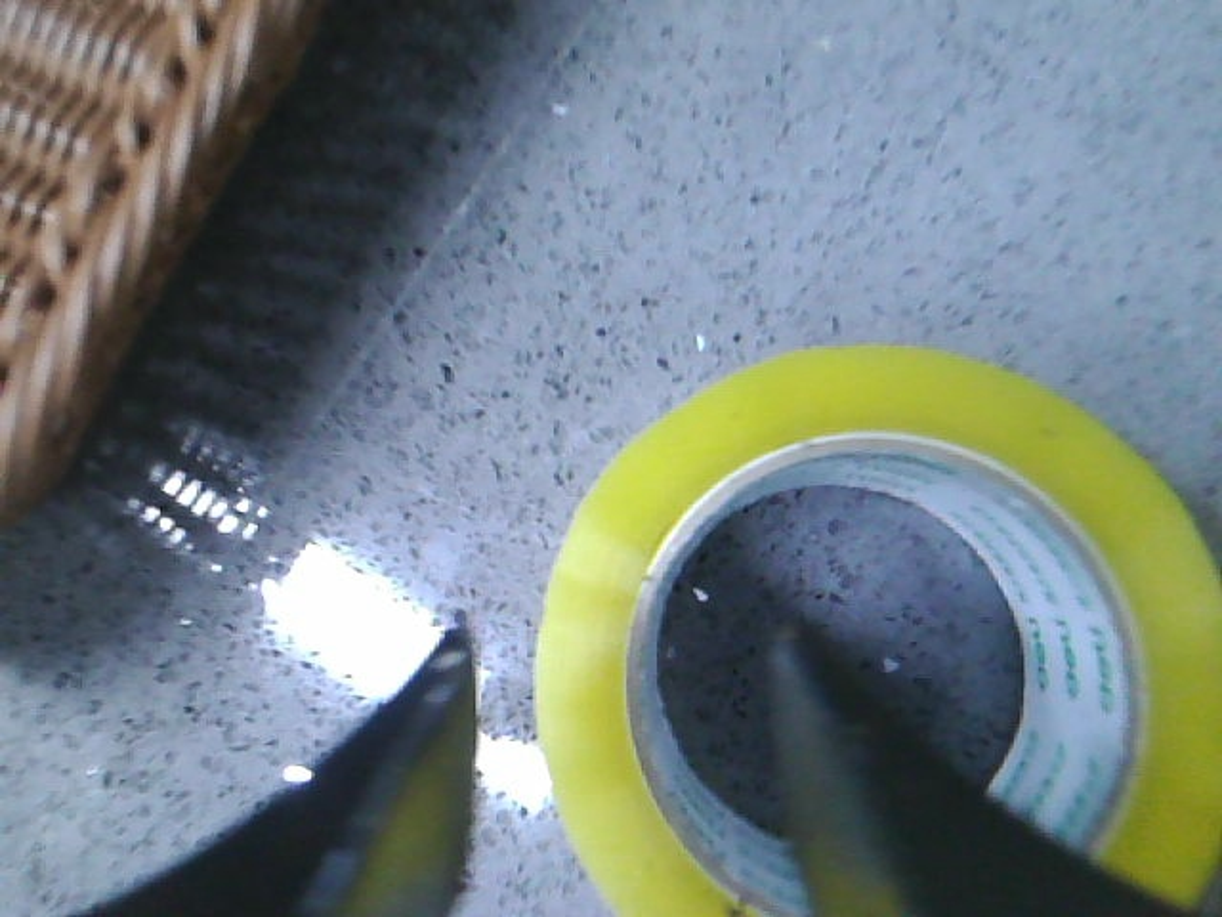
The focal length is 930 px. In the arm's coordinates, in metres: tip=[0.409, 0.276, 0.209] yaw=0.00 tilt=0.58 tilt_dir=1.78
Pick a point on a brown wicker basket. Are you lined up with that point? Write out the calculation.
Brown wicker basket: pixel (134, 100)
Spot straight below the gripper: (652, 679)
Gap right in the image ≈ -0.086 m
Gap up in the image ≈ 0.102 m
Image right, in the arm's axes = (cos(yaw), sin(yaw)) = (cos(0.00), sin(0.00)) = (1.000, 0.000)
Image up, in the arm's axes = (-sin(yaw), cos(yaw)) = (0.000, 1.000)
Move = gap right · image right + gap up · image up = -0.086 · (1.000, 0.000) + 0.102 · (0.000, 1.000) = (-0.086, 0.102) m
Target = tip + move = (0.409, 0.276) + (-0.086, 0.102) = (0.323, 0.378) m
Distance to move = √((-0.086)² + 0.102²) = 0.133 m
Lined up (within 0.02 m)? 0.133 ≥ 0.02, so no
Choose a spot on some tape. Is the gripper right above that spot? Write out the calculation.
Tape: pixel (1100, 564)
Spot straight below the gripper: (652, 679)
Gap right in the image ≈ 0.072 m
Gap up in the image ≈ 0.017 m
Image right, in the arm's axes = (cos(yaw), sin(yaw)) = (cos(0.00), sin(0.00)) = (1.000, 0.000)
Image up, in the arm's axes = (-sin(yaw), cos(yaw)) = (0.000, 1.000)
Move = gap right · image right + gap up · image up = 0.072 · (1.000, 0.000) + 0.017 · (0.000, 1.000) = (0.072, 0.017) m
Target = tip + move = (0.409, 0.276) + (0.072, 0.017) = (0.481, 0.293) m
Distance to move = √(0.072² + 0.017²) = 0.074 m
Lined up (within 0.02 m)? 0.074 ≥ 0.02, so no
